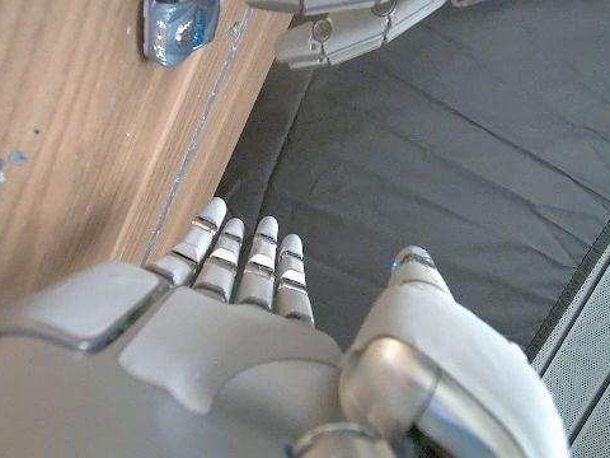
Which is farther away in this picture, the small blue toy car at (181, 26) or the spot at pixel (482, 75)? Return JSON.
Answer:
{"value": "spot at pixel (482, 75)"}
Pick the nearer of the spot at pixel (15, 191) and the spot at pixel (317, 33). Return JSON.
Answer:
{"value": "spot at pixel (15, 191)"}
What distance separates the small blue toy car at (181, 26) from the spot at pixel (433, 237)? I need it in centimetres. Return JSON.
Answer:
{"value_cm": 62.2}
the spot at pixel (132, 66) vs the spot at pixel (433, 237), which is further away
Return JSON.
Answer:
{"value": "spot at pixel (433, 237)"}
what is distance of the spot at pixel (481, 74) to the camera
I need it in centimetres. Return JSON.
Answer:
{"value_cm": 62.3}
What's the depth of the spot at pixel (573, 340) in this frame? I need it in centimetres. Return JSON.
Answer:
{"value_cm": 110.5}
Tell me the distance between the spot at pixel (481, 74) and the spot at pixel (573, 340). I need it in centimetres. Return JSON.
Answer:
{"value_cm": 103.3}
